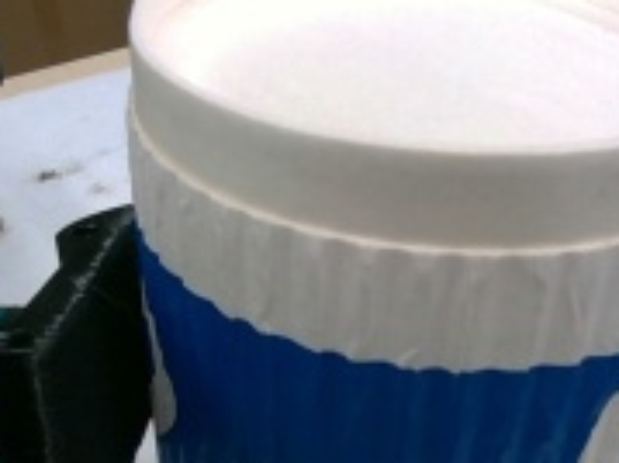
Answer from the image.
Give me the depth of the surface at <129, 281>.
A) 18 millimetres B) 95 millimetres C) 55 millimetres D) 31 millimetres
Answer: B) 95 millimetres
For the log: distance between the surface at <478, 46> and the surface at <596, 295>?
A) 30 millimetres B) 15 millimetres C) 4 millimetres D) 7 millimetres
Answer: A) 30 millimetres
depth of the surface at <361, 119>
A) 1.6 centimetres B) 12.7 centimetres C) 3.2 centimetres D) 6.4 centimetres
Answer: D) 6.4 centimetres
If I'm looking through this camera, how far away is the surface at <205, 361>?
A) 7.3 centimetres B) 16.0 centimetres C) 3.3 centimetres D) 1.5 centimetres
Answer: A) 7.3 centimetres
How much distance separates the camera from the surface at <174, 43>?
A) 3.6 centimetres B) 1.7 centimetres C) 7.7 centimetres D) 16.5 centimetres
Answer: C) 7.7 centimetres
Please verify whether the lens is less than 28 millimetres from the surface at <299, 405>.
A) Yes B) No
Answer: B) No
